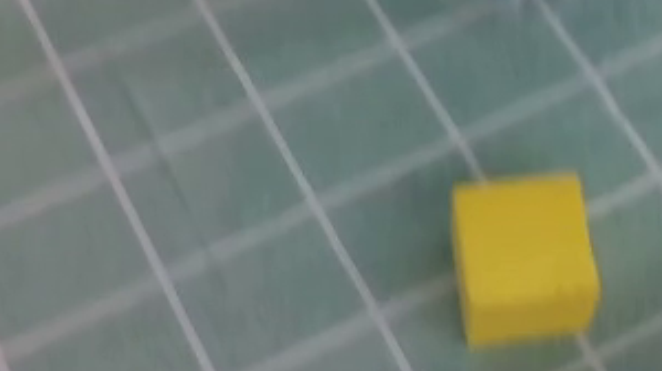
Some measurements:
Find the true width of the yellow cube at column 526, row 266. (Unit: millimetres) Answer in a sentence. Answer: Side to side, the width of the yellow cube at column 526, row 266 is about 37 mm.
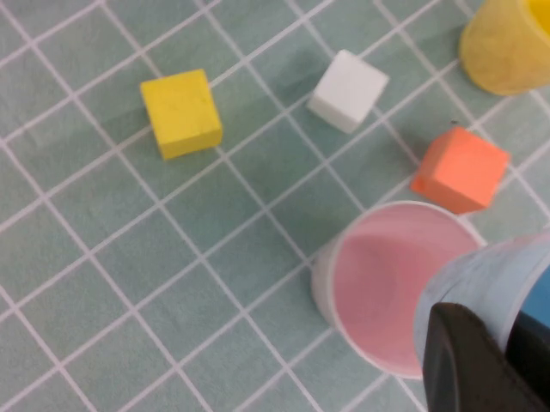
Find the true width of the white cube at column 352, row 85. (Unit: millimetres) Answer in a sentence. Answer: Side to side, the width of the white cube at column 352, row 85 is about 35 mm.
